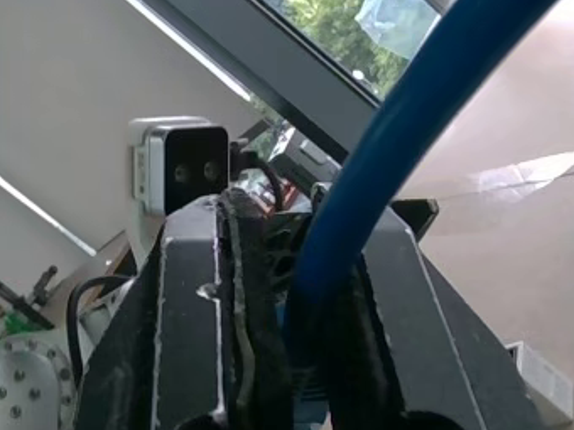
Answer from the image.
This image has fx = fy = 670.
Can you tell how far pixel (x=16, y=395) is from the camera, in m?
0.379 meters from the camera.
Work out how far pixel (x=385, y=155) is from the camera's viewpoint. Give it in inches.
That's 2.5 inches.
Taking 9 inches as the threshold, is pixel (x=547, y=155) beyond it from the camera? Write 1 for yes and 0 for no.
1
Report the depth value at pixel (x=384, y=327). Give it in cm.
Roughly 6.6 centimeters.
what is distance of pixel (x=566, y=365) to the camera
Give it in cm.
Maybe 33.5 centimeters.
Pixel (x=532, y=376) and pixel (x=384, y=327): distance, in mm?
About 274 millimeters.
